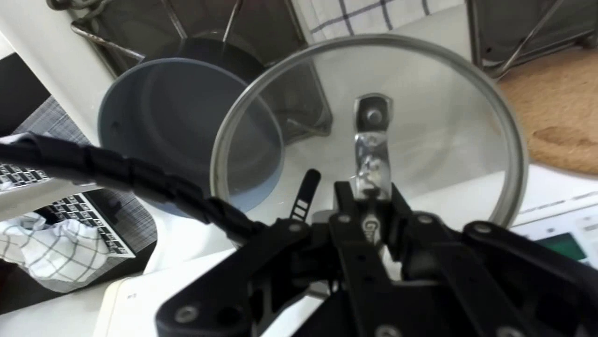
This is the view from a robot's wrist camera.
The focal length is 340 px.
From the lens, pixel (511, 246) is about 110 millimeters away.
A string stretched from pixel (103, 22) to pixel (250, 61) would measure 183 millimeters.
Measured in 3D, the distance from pixel (375, 136) to pixel (246, 293) is 98 millimeters.
Between pixel (246, 293) and pixel (103, 22), the one closer to the camera is pixel (246, 293).
Pixel (101, 38) lies at roughly 338 millimeters from the camera.
